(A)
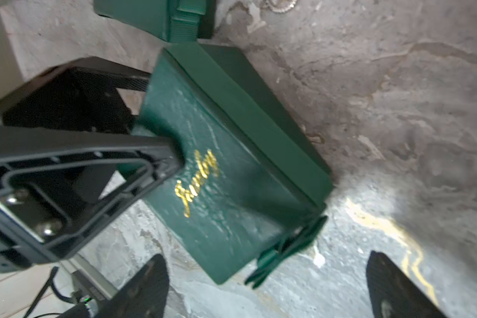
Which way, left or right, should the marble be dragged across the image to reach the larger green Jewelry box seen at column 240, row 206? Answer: Left
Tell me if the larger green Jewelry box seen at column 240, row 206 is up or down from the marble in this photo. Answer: Down
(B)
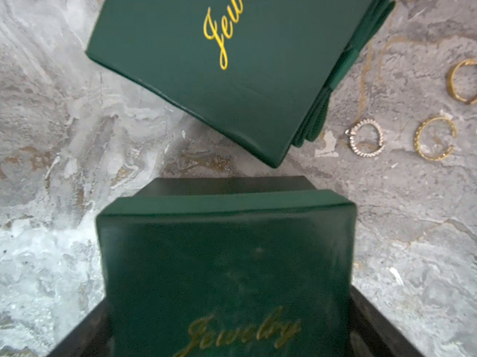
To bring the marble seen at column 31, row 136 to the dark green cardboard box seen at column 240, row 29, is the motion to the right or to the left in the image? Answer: Right
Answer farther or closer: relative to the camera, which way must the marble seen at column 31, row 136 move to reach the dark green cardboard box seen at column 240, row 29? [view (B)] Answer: Closer
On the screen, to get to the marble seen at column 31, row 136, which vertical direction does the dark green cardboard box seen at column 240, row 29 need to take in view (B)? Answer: Down
